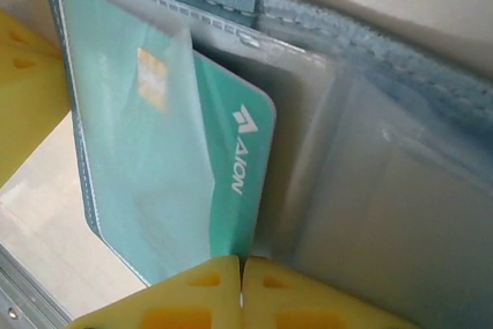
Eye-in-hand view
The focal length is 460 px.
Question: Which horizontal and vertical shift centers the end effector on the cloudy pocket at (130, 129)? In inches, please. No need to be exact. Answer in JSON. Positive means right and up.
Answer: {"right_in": -1, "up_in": 1}

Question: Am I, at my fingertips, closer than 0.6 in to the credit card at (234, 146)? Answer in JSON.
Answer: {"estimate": false}

